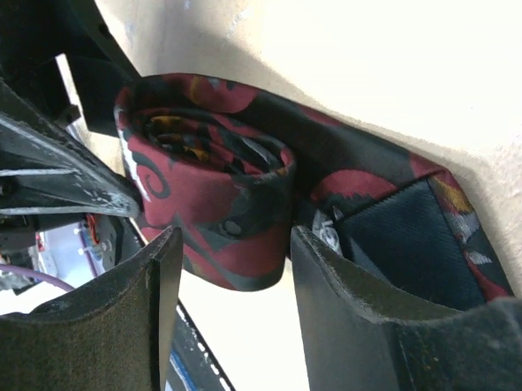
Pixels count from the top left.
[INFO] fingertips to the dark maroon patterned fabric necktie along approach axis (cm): 3.3
